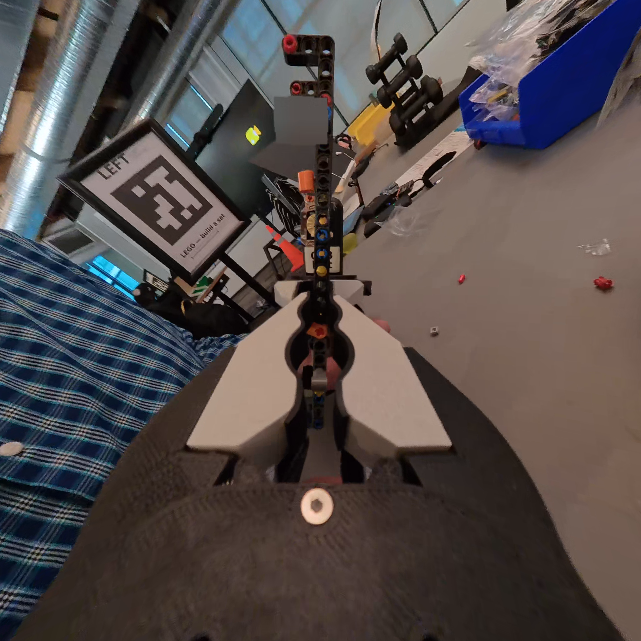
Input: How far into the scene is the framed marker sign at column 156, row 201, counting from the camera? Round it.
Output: ~0.6m
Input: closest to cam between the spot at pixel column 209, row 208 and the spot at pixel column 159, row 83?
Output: the spot at pixel column 209, row 208
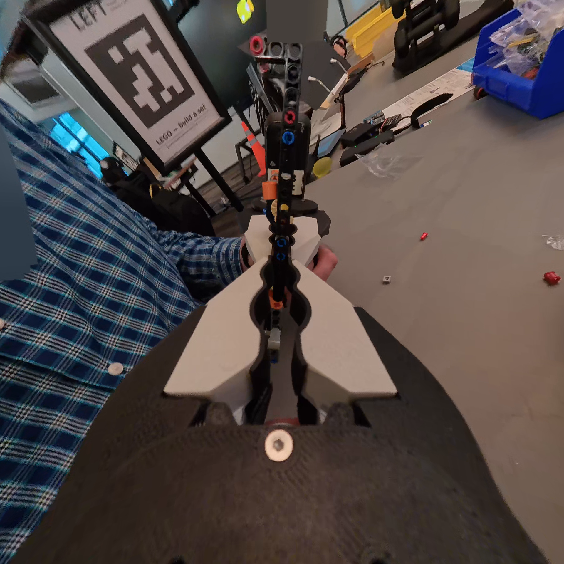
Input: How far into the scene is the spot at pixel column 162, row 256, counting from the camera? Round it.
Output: ~0.3m
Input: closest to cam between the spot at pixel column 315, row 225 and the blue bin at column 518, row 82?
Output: the spot at pixel column 315, row 225
